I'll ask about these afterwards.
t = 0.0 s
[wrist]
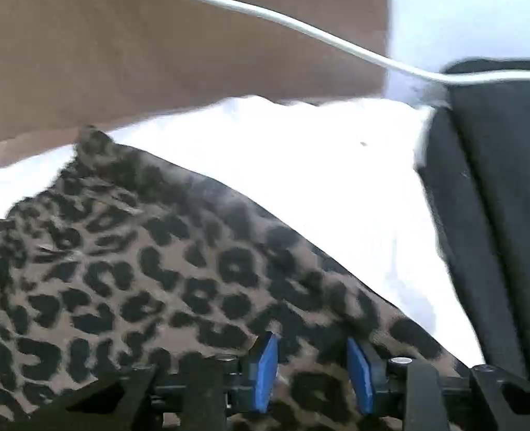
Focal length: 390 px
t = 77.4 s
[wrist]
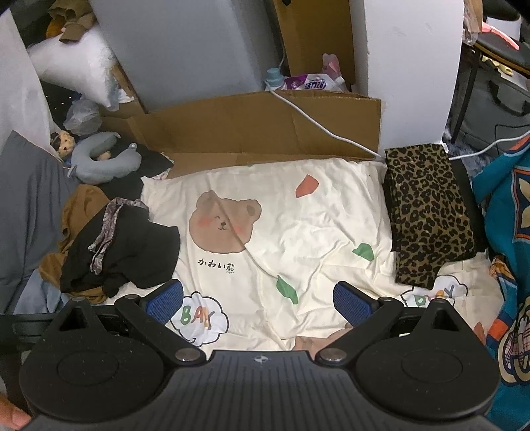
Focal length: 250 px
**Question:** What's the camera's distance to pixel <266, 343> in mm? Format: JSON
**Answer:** {"answer_mm": 458}

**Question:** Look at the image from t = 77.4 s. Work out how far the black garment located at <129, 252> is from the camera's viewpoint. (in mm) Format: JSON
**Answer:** {"answer_mm": 602}

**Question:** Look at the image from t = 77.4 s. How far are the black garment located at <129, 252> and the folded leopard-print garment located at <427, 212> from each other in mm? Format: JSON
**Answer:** {"answer_mm": 748}

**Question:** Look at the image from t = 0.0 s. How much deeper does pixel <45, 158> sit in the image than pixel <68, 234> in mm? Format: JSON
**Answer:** {"answer_mm": 112}

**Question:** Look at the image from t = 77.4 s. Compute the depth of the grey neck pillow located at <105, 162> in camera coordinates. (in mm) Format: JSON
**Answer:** {"answer_mm": 688}

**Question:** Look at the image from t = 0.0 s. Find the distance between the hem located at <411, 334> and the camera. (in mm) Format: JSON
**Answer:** {"answer_mm": 142}

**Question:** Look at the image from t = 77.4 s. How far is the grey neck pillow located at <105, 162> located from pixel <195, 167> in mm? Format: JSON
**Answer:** {"answer_mm": 322}

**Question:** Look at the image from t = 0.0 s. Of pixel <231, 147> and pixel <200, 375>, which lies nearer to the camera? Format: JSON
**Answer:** {"answer": "pixel <200, 375>"}

